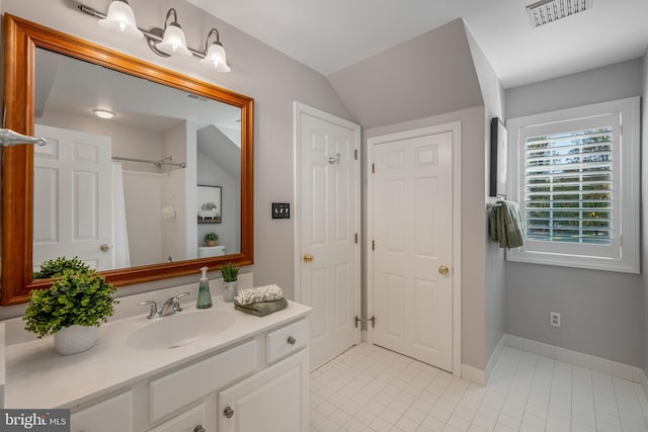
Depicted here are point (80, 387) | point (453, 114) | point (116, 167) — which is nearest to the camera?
point (80, 387)

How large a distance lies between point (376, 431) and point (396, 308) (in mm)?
1071

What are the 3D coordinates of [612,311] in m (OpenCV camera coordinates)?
(2.31, 0.76, 2.29)

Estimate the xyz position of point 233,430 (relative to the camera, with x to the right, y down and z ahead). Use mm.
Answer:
(-369, 874, 1158)

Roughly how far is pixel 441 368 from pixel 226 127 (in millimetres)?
2457

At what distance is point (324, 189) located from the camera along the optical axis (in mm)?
2383

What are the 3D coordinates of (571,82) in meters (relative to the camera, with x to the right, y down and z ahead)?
(2.10, -1.13, 2.41)

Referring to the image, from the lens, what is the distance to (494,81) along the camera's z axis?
2387 millimetres

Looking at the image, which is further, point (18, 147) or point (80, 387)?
point (18, 147)

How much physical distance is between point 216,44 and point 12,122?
956mm

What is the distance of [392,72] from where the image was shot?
2180 millimetres

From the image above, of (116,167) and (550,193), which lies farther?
(550,193)

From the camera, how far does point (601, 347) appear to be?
2.32 m

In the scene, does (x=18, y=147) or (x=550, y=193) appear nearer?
(x=18, y=147)

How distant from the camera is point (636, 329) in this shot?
7.17 feet

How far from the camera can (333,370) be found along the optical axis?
2330mm

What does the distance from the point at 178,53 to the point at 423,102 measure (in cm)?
176

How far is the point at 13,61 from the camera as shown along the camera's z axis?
1.06 meters

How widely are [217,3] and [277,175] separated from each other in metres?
1.03

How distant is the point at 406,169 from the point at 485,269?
1.02m

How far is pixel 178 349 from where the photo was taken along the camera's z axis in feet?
3.48

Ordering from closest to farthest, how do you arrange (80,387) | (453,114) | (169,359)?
1. (80,387)
2. (169,359)
3. (453,114)

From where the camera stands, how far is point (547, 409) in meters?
1.87
